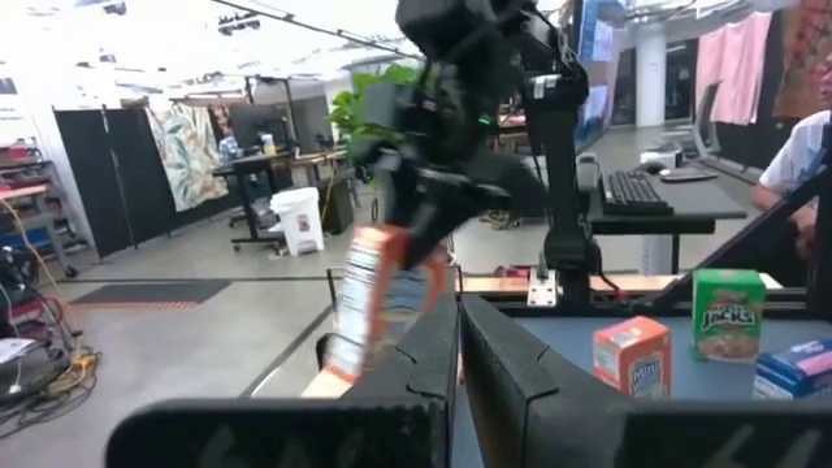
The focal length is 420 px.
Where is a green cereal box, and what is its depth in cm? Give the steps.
Position in the image: (729, 290)
Edges: (726, 360), (729, 269)
Span in pixels = √((729 − 726)² + (360 − 269)²) = 91 px
True span ≈ 12.5 cm
Depth = focal length × true span / span in pixels = 420 × 12.5 / 91 = 57.7 cm
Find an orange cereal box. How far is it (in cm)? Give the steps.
Position in the image: (631, 345)
Edges: (593, 356), (670, 356)
Span in pixels = 670 − 593 = 77 px
True span ≈ 8.1 cm
Depth = focal length × true span / span in pixels = 420 × 8.1 / 77 = 44.2 cm
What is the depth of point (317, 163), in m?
4.107
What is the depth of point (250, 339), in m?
2.508
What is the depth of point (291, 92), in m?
4.836
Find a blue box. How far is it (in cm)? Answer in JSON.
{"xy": [793, 376], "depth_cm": 36.4}
